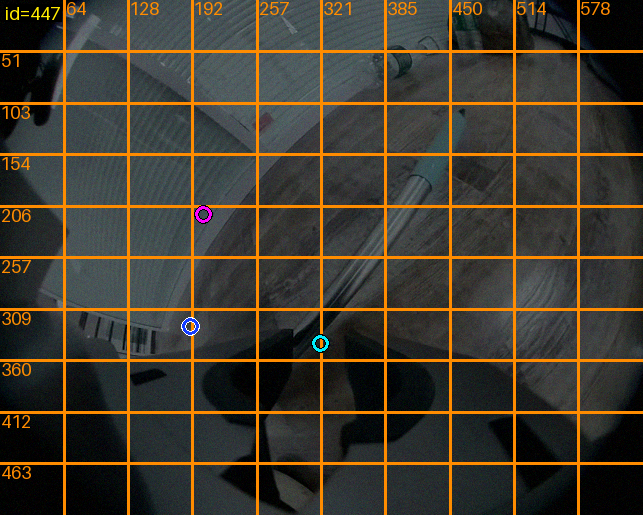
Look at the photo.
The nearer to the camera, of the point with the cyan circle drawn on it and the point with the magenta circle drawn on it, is the point with the cyan circle drawn on it.
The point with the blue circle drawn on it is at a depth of 361 mm.
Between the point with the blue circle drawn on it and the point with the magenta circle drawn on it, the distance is 355 mm.
